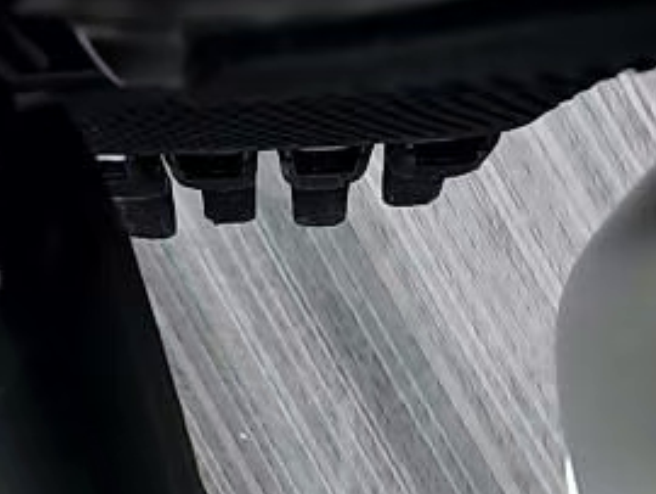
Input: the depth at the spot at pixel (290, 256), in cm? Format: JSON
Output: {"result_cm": 77.5}
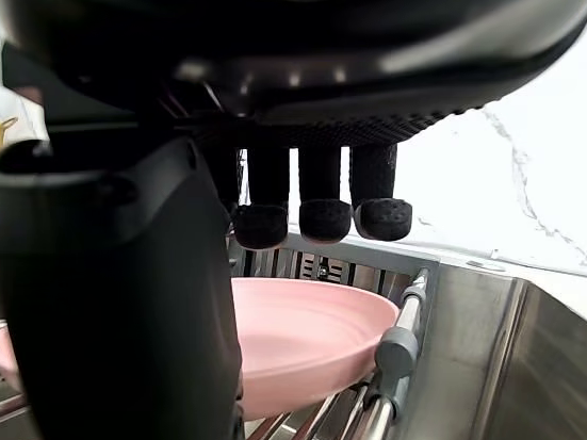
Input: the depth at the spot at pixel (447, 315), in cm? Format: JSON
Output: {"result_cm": 26.6}
